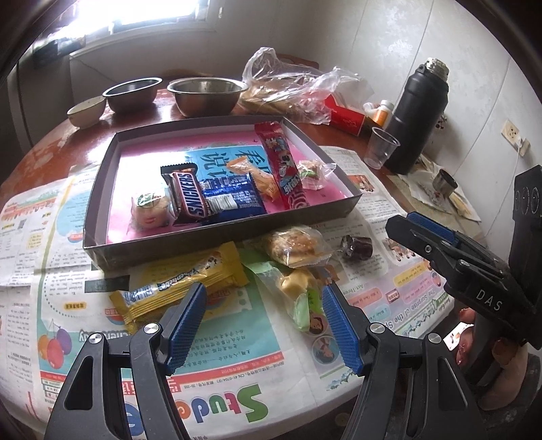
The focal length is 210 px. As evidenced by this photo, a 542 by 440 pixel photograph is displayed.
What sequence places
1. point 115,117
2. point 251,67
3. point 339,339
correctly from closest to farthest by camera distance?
point 339,339 < point 251,67 < point 115,117

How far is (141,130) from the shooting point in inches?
10.23

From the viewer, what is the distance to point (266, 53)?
31.0 cm

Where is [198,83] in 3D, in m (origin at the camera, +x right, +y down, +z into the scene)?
(-0.164, -0.359, 0.392)

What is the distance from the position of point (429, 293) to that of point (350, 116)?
446 millimetres

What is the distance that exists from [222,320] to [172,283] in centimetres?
5.0

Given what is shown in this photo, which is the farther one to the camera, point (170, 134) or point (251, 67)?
point (251, 67)

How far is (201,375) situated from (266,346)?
58mm

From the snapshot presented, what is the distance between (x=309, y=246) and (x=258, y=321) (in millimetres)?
76

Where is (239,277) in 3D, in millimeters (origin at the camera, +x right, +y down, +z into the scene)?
(-23, 39, 177)

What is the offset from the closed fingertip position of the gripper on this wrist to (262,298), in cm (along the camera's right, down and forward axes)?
(-0.3, 2.4, 4.7)

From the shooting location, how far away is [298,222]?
0.726 ft

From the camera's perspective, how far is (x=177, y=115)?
38.8cm

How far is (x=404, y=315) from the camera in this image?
0.617 feet

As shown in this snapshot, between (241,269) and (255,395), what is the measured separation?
0.108 meters

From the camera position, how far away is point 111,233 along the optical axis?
0.169 m

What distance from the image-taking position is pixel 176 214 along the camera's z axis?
0.165m

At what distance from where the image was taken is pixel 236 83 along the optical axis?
0.395 metres

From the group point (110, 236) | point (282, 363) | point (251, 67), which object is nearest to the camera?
point (282, 363)

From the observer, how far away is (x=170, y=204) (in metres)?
0.182

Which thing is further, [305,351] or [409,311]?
[409,311]

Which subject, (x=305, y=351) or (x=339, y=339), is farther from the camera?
(x=305, y=351)

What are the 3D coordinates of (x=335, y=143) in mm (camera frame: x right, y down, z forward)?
(150, -194, 415)

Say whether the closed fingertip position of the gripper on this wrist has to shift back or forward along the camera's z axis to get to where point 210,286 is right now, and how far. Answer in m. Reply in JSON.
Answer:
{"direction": "forward", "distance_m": 0.026}

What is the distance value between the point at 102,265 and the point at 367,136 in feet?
2.126

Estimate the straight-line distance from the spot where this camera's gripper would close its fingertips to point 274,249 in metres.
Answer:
0.048

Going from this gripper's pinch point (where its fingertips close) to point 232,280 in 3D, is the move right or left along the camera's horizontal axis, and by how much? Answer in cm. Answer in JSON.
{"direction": "left", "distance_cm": 2.8}
